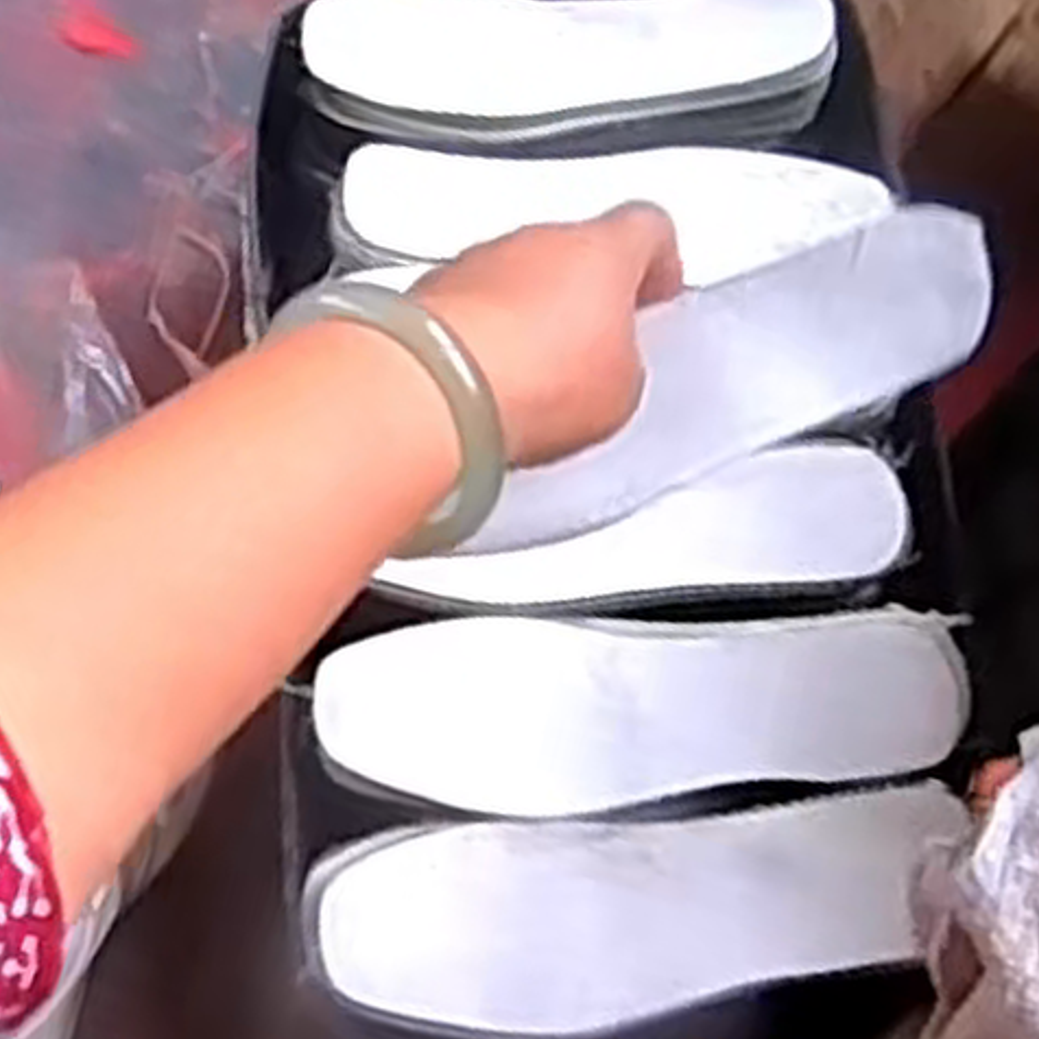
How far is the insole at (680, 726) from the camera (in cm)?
60.8
